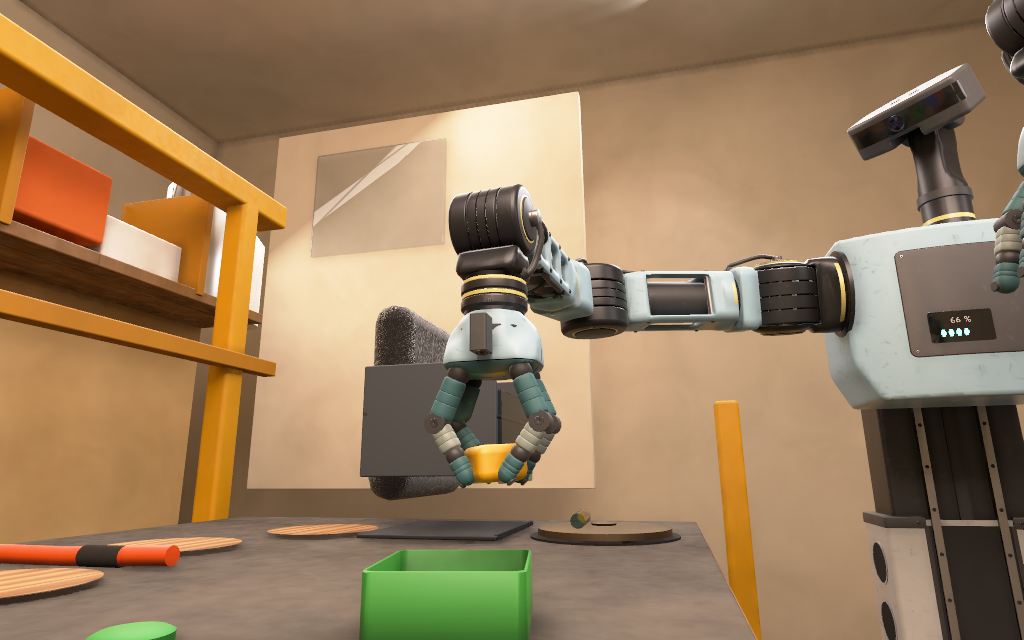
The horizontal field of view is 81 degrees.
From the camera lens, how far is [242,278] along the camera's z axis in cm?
200.3

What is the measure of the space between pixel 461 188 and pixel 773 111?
1.787m

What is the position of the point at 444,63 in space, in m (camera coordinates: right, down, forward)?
(-0.380, -1.445, 3.394)

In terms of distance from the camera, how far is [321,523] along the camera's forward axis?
5.036 ft

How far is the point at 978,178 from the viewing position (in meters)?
2.947

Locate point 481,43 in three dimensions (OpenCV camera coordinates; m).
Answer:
(-0.164, -1.485, 3.237)

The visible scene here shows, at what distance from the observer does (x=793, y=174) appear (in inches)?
124.87

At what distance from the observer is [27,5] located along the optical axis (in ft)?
9.661

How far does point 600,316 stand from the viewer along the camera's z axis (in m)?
0.777

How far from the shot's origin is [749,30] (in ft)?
10.365

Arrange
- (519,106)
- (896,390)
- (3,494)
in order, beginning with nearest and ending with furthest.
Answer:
(896,390) → (3,494) → (519,106)

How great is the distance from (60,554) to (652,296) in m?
0.924

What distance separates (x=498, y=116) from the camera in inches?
114.29

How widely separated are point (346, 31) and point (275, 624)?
3221mm

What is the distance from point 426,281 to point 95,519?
1.515m

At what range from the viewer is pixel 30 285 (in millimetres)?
1805

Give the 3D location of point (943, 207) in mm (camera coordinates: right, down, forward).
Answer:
(595, -155, 832)

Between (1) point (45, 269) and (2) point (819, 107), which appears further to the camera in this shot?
(2) point (819, 107)

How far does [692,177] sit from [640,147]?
1.137ft

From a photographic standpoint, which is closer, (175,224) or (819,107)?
(175,224)

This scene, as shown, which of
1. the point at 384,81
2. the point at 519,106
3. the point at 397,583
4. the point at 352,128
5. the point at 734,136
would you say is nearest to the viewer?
the point at 397,583

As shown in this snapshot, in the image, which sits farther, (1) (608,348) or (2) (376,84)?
(2) (376,84)

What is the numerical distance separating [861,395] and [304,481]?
2.433 m
